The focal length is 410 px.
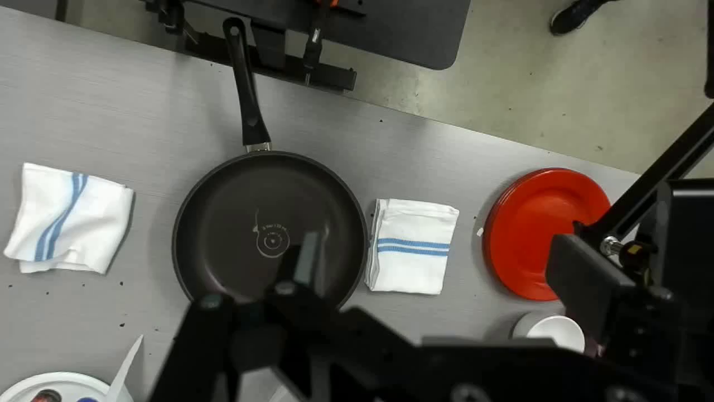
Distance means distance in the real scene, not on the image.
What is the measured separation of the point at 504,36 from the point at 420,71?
374mm

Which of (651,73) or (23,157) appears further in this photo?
(651,73)

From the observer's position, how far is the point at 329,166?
70.4cm

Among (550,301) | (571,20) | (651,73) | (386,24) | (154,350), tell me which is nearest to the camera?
(386,24)

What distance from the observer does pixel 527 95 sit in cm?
170.0

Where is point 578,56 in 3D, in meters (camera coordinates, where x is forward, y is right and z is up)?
(1.711, 0.916, 0.610)

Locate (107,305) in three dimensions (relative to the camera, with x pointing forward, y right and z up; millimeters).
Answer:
(680, -416, -170)

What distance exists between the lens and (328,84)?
4.767 feet

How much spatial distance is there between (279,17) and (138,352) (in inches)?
23.21

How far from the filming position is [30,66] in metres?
0.609

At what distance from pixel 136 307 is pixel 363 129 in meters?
0.487

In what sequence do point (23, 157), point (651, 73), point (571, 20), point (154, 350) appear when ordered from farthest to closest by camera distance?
point (651, 73) > point (571, 20) > point (154, 350) > point (23, 157)

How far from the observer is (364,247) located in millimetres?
664

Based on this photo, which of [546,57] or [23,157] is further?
[546,57]

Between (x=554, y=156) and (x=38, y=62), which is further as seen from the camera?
(x=554, y=156)

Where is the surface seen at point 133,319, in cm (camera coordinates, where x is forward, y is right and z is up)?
(69.0, -38.0, -19.6)

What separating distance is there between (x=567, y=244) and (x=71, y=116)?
72.0 centimetres

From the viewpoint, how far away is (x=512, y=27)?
1.648m

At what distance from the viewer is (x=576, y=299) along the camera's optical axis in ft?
0.464

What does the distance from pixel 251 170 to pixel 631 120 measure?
5.918 ft

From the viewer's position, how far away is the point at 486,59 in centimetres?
165.0

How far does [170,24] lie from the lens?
565 mm

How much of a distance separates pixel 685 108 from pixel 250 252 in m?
2.060
